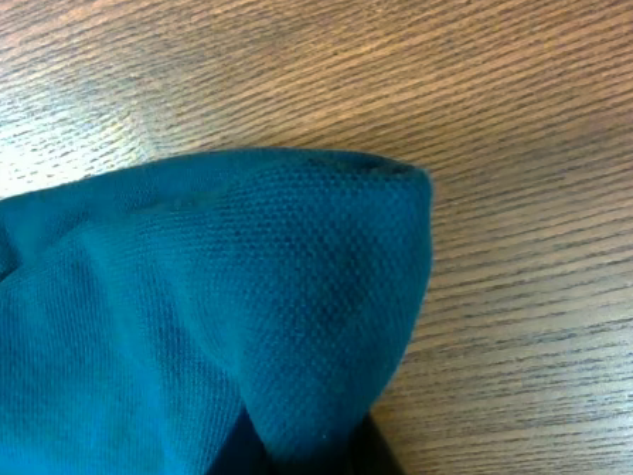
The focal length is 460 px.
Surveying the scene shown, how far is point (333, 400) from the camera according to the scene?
7.5 cm

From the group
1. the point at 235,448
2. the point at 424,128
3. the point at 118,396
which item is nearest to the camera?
the point at 235,448

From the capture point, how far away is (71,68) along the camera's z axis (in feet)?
0.47

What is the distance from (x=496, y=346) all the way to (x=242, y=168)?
0.09m

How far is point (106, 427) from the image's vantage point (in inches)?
6.04

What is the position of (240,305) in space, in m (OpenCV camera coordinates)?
(-0.014, 0.012, 0.084)

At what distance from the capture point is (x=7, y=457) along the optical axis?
0.530ft

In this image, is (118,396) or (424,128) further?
(118,396)

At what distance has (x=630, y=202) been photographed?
12.3cm

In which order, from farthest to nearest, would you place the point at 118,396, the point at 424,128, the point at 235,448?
the point at 118,396 → the point at 424,128 → the point at 235,448

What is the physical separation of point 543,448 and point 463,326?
46mm

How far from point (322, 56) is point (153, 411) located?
118 millimetres

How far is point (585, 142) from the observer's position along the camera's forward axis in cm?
12.2

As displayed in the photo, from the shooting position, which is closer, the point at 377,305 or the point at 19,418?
the point at 377,305

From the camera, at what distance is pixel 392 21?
0.12m

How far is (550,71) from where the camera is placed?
0.395 ft

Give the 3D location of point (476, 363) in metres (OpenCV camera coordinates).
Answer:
(0.049, 0.038, 0.139)

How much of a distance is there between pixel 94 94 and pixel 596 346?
170 millimetres

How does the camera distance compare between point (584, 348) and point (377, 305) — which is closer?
point (377, 305)

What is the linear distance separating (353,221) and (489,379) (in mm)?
88

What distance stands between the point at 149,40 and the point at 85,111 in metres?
0.03

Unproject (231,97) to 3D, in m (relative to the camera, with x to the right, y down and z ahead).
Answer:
(-0.025, -0.042, 0.136)

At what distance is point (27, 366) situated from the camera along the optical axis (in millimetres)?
153
